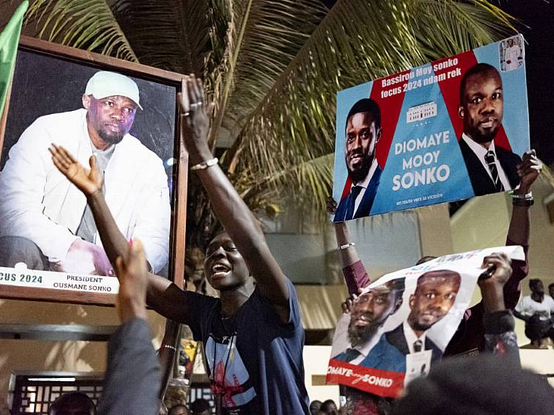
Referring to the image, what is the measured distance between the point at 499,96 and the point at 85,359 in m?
5.33

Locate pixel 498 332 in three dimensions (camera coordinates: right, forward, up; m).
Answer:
(0.64, 1.95, -0.36)

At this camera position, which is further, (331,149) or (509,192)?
(331,149)

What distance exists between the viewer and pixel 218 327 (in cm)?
265

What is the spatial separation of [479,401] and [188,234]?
6.15 m

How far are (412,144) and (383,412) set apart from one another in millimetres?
1393

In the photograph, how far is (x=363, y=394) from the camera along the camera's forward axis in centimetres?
202

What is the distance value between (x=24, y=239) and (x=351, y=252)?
68.1 inches

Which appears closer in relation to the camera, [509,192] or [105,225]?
[105,225]

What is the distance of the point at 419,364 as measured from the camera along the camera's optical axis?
73.9 inches

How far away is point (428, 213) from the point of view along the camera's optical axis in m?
12.0

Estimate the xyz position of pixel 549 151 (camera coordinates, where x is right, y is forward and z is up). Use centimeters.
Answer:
(632, 1550, 130)

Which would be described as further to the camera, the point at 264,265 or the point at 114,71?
the point at 114,71

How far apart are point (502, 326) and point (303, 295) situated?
915 cm

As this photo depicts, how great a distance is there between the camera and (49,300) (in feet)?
11.4

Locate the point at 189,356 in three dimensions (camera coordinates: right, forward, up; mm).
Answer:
(-823, 6357, -1402)

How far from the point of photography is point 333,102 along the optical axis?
621 cm

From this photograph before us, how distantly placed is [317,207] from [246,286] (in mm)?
5655

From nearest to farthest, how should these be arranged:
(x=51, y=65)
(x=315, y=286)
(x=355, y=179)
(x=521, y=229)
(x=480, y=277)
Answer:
(x=480, y=277), (x=521, y=229), (x=355, y=179), (x=51, y=65), (x=315, y=286)

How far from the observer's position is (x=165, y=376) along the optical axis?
2981 millimetres

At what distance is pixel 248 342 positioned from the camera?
2.47m

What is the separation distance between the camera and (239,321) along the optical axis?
8.33 ft

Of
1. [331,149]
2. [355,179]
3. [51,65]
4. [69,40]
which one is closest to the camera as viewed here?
[355,179]
